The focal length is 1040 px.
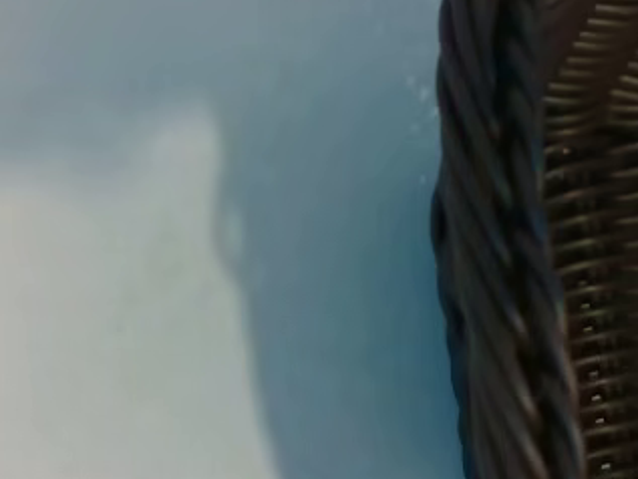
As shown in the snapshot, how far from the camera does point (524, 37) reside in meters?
0.187

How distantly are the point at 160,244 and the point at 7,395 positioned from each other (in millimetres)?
55

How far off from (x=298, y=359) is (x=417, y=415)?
0.037m

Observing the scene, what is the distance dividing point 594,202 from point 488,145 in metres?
0.102

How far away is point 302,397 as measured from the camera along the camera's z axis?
285mm

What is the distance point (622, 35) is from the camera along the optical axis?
0.246 metres

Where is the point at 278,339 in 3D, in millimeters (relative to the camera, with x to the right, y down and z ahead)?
(-11, 27, 285)

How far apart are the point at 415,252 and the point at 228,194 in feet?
0.178

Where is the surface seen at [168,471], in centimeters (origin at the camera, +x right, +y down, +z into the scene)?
(-4.0, 6.2, 28.0)

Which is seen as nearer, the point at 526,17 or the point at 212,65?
the point at 526,17

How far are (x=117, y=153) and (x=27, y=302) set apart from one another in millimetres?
45

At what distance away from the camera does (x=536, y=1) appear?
0.186 metres

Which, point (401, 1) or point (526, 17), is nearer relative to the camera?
point (526, 17)

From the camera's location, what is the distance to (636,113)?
0.275 m

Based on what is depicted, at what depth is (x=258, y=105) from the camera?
0.284m

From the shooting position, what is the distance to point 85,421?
10.90 inches

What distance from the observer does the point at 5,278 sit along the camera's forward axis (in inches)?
10.82

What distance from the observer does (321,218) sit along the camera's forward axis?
11.28 inches

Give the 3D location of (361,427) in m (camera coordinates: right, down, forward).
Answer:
(0.012, 0.052, 0.288)

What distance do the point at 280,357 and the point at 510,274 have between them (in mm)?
112
